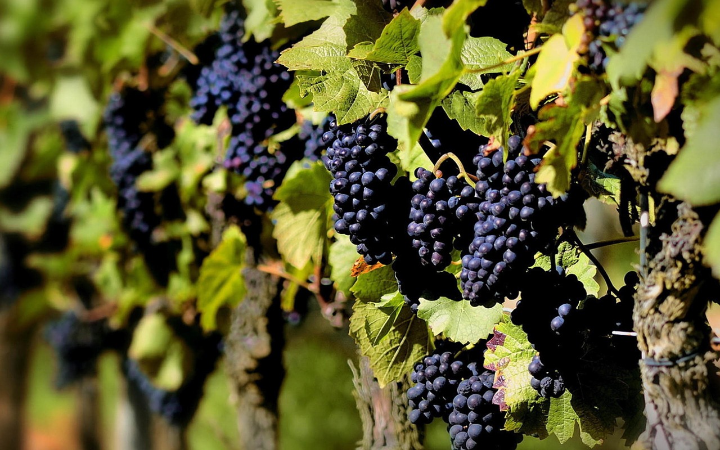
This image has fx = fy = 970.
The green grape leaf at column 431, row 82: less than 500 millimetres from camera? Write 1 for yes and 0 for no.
0
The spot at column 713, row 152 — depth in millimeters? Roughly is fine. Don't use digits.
six hundred twelve millimetres
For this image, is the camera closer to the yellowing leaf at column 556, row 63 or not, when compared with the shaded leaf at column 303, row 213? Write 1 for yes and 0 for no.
1
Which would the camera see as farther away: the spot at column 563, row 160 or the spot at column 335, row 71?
the spot at column 335, row 71
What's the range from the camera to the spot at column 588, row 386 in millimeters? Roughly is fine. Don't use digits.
eight hundred four millimetres
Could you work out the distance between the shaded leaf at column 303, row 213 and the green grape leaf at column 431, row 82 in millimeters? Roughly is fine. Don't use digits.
three hundred fourteen millimetres
